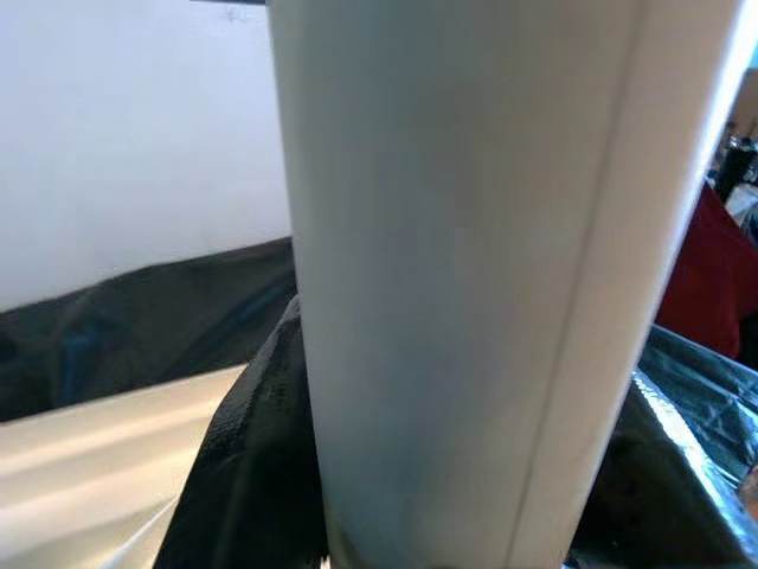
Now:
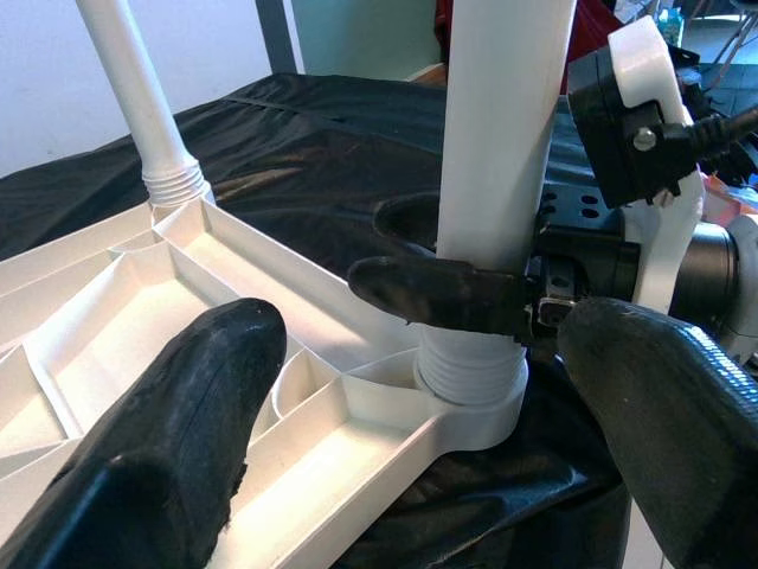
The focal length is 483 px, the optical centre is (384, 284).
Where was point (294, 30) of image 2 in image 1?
hidden
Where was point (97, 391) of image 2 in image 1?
out of view
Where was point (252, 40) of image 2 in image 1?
hidden
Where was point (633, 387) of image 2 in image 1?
on the gripper
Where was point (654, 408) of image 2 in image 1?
on the gripper
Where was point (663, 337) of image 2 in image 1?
on the gripper
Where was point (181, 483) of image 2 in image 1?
on the gripper
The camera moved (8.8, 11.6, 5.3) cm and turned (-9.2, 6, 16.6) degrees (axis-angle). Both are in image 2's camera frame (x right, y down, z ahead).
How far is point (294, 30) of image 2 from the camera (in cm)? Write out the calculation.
In image 1: hidden, so can't triangulate
Depth by eye ≈ 96.7 cm
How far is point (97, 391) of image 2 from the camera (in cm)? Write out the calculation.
In image 1: out of view, so can't triangulate
Depth by eye ≈ 27.0 cm
